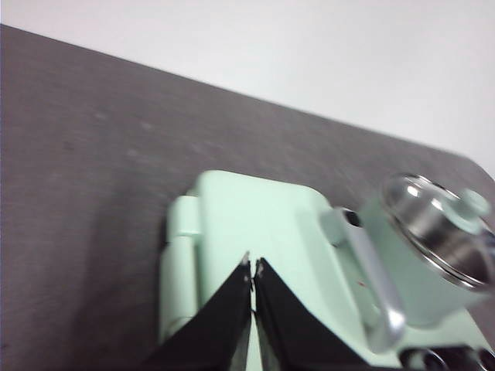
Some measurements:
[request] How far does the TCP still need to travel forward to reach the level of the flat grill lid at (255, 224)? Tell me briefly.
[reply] 20.5 cm.
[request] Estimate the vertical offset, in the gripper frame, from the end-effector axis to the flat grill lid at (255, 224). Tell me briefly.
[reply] The gripper should go 8.6 cm down.
